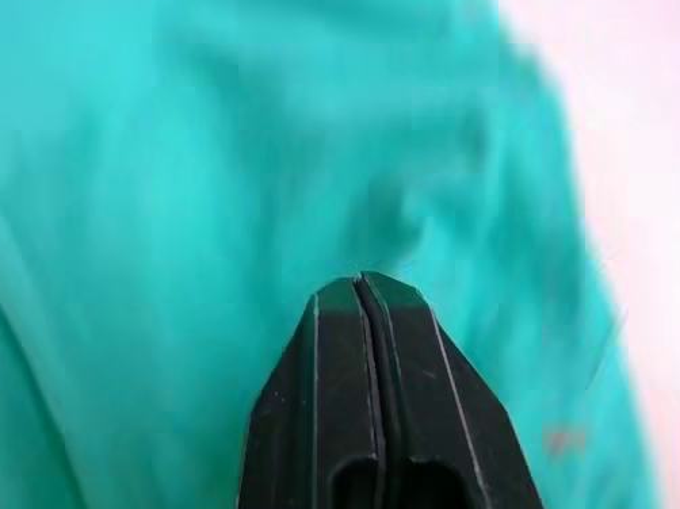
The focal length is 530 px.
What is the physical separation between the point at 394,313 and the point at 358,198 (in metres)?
0.07

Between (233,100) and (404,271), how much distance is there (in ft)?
0.22

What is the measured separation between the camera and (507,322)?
131mm

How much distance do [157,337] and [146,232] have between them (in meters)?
0.03

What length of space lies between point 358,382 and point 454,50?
12.9 cm

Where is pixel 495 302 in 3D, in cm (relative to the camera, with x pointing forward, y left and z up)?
(13.2, -3.9, -1.2)

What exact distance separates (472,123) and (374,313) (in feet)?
0.30

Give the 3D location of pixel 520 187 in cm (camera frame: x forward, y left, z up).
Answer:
(14.4, -4.9, 1.8)

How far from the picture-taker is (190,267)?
124 millimetres

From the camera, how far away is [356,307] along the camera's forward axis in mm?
74

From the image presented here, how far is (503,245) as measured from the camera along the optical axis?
0.14 meters

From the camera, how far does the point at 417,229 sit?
0.13 metres

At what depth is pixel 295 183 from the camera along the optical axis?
137mm

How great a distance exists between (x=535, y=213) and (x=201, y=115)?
3.68 inches

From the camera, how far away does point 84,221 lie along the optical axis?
0.12 metres

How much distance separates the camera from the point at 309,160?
139 mm

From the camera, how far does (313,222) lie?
0.13 m

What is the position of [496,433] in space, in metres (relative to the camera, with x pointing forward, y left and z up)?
(0.060, -0.018, -0.021)
